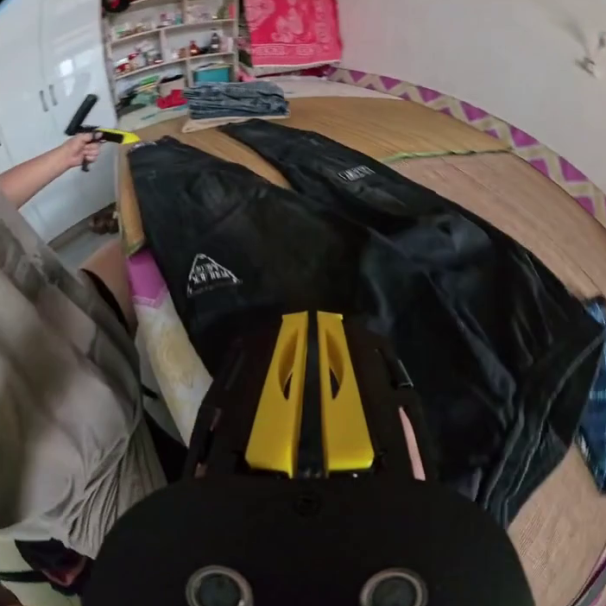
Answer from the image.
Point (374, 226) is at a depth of 393 millimetres.
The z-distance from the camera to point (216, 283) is 325 millimetres.
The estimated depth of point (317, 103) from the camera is 1119 millimetres.
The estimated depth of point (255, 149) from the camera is 594 millimetres.
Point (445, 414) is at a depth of 226 millimetres.
